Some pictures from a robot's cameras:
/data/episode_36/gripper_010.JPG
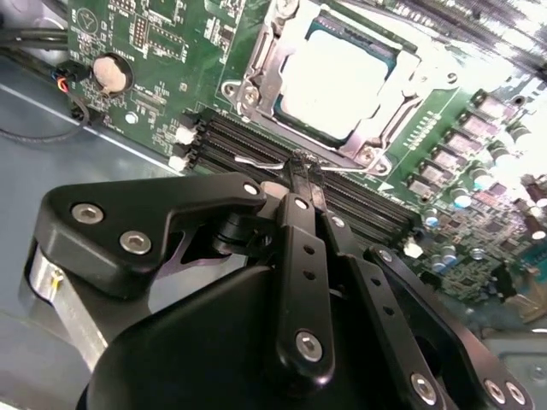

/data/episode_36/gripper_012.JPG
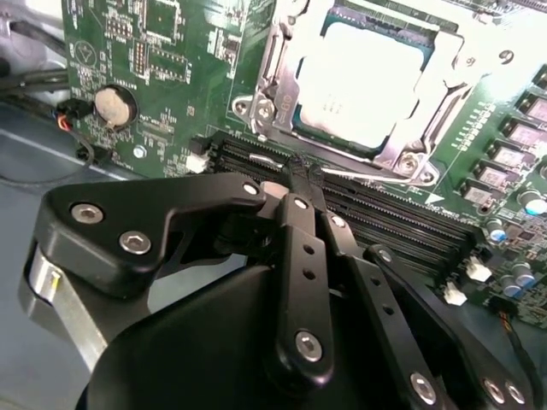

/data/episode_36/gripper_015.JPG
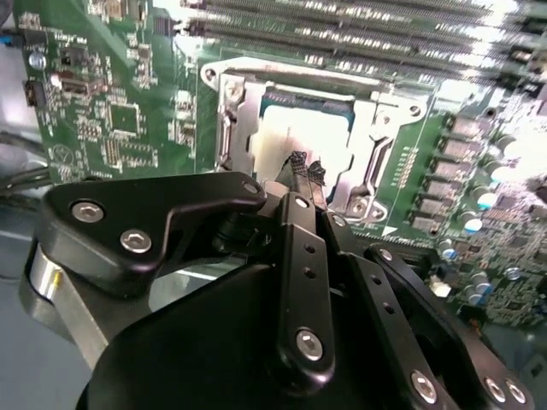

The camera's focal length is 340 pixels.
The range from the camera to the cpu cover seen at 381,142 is 6.2 inches.
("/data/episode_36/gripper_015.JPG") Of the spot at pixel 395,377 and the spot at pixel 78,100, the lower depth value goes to the spot at pixel 395,377.
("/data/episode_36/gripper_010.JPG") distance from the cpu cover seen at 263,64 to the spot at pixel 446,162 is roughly 4.1 inches
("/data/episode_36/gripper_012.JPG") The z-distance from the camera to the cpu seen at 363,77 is 5.3 inches.
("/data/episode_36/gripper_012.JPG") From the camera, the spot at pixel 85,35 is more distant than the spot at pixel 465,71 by 1.4 inches.
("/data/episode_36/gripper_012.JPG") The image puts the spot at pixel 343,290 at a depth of 3.8 inches.
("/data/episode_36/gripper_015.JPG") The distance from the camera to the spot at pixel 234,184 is 4.4 inches.
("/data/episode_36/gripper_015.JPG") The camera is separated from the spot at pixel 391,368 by 2.6 inches.
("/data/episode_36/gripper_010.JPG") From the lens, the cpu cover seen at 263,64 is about 6.5 inches away.
